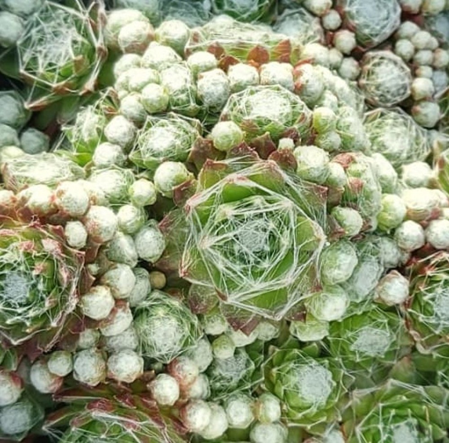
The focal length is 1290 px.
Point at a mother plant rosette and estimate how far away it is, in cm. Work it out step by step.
Position in the image: (253, 235)
Opposite edges: (233, 158), (276, 319)
Apparent span = sqrt((276 - 233)^2 + (319 - 158)^2) = 167 px
True span ≈ 3.6 cm
Depth = focal length * true span / apparent span = 1290 * 3.6 / 167 = 27.8 cm
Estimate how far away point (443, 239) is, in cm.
30.7
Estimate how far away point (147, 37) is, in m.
0.316
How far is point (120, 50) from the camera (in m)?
0.325
